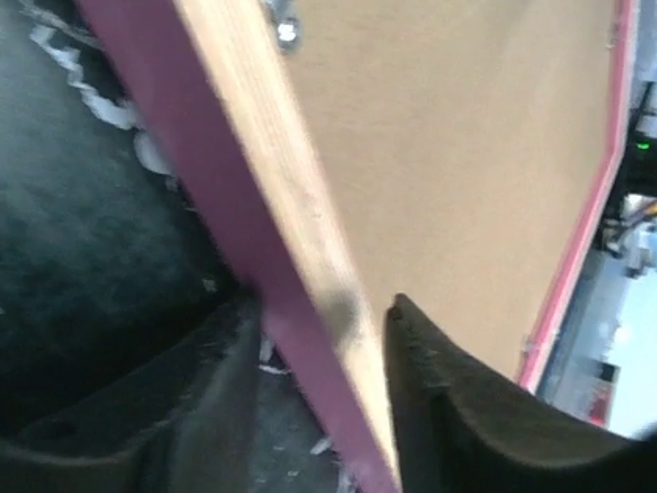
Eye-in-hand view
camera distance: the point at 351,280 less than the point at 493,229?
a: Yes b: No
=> a
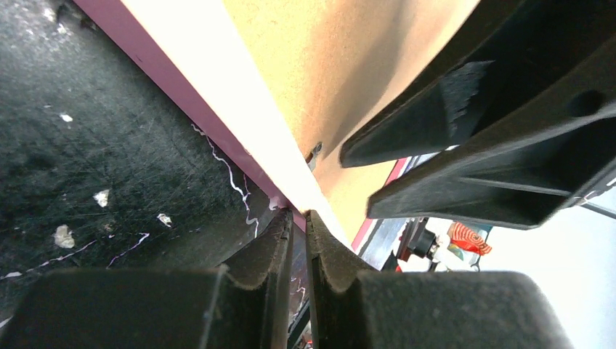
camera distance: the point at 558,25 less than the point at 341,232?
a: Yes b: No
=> a
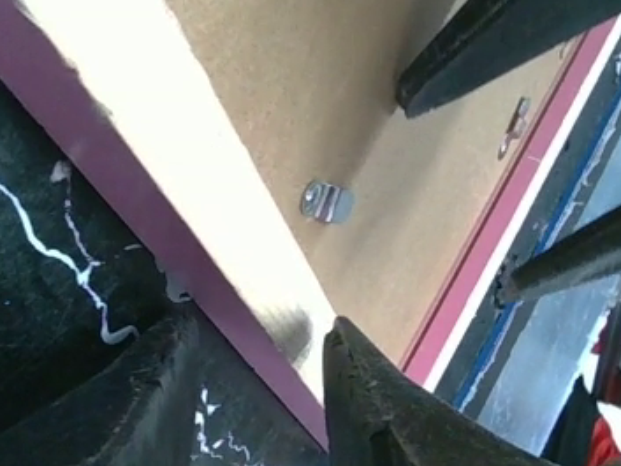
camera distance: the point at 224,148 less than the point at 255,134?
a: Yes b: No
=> a
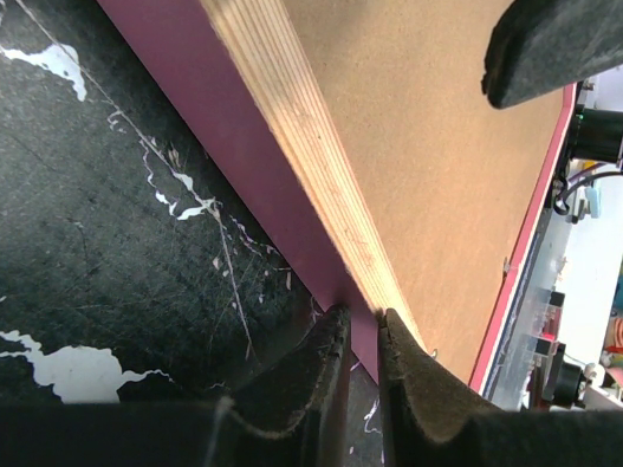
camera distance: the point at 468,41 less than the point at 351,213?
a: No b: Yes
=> a
